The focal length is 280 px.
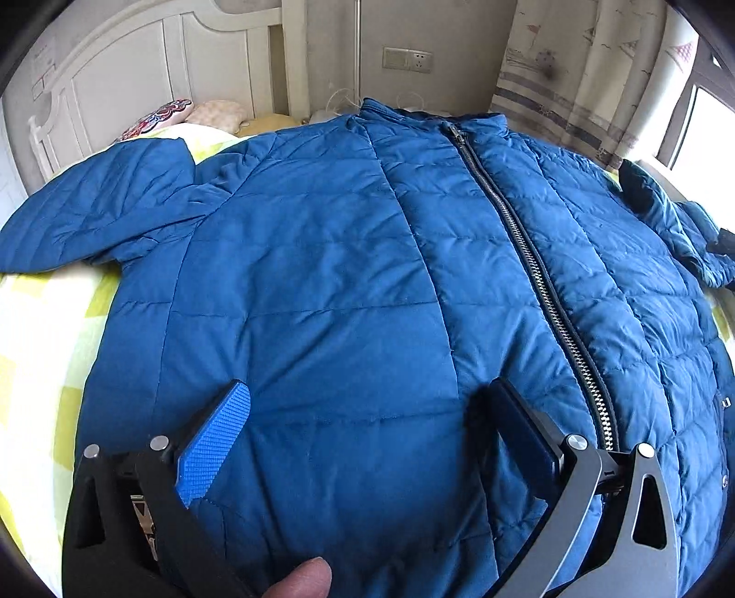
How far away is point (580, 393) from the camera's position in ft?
0.355

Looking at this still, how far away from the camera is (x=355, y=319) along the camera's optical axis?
5.21 inches

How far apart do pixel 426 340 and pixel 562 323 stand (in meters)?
0.084

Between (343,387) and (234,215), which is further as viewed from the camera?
(234,215)

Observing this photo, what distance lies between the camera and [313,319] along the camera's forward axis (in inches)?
5.19

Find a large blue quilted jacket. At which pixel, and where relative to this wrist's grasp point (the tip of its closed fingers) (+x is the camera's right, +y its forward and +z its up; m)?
[349, 285], offset (-0.010, 0.014, 0.044)

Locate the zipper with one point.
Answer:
(541, 285)

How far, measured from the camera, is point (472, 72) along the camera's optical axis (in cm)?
74.9

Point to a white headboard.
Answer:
(151, 60)

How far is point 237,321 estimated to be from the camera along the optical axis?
129 mm

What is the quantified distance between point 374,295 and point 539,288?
101mm

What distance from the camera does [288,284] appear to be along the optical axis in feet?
0.470

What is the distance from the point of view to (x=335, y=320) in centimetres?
13.2

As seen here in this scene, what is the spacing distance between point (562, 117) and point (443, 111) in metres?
0.502

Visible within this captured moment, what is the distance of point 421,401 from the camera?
0.369 ft

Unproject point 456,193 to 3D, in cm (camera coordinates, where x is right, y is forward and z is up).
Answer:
(6.7, 19.9, 8.5)

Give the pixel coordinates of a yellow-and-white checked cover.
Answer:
(42, 348)

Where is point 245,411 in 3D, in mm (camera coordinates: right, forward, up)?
(-51, 103, -44)

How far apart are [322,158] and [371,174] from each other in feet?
0.173

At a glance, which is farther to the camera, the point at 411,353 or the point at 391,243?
the point at 391,243
